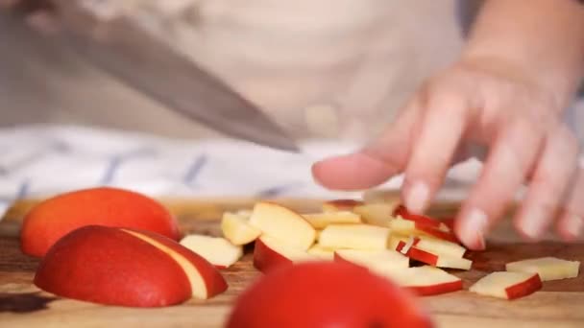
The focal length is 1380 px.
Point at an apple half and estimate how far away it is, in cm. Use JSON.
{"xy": [126, 269], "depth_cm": 52.2}
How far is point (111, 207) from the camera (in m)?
0.599
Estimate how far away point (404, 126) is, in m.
0.647
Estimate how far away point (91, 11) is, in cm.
74.9
